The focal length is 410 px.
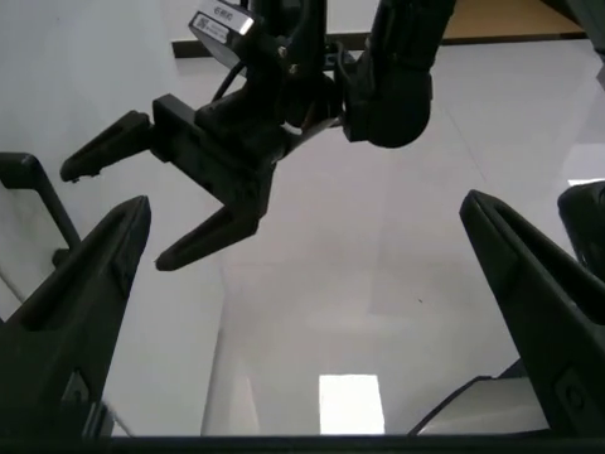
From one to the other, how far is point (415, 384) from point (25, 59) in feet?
2.740

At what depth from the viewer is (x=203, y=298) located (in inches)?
28.57

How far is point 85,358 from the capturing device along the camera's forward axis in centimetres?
8.1

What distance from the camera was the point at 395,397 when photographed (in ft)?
2.700

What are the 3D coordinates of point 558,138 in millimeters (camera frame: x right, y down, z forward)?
(919, -319, 1529)

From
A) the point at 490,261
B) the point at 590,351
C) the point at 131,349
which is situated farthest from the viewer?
the point at 131,349

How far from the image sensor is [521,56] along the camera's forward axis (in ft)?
6.849

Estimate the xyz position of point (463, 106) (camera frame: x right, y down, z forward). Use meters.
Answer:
(0.644, -0.485, 1.701)

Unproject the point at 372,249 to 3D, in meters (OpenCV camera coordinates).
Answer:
(0.183, 0.060, 1.112)

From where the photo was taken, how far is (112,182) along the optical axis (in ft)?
1.269

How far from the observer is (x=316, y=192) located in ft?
4.180

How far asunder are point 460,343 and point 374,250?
1.027ft

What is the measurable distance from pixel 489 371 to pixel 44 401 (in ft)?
3.120

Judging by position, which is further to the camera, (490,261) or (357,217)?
(357,217)

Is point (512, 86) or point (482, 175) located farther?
point (512, 86)

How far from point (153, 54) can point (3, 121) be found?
0.278 metres

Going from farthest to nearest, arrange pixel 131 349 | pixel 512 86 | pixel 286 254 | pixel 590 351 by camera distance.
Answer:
1. pixel 512 86
2. pixel 286 254
3. pixel 131 349
4. pixel 590 351

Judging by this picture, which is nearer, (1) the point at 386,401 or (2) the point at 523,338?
(2) the point at 523,338

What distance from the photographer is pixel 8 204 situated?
251 millimetres

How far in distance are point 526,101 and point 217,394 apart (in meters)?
1.638

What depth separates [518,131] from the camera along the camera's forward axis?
1.557 metres

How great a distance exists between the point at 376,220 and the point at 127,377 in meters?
0.890

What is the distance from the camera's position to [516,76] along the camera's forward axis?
1.903m
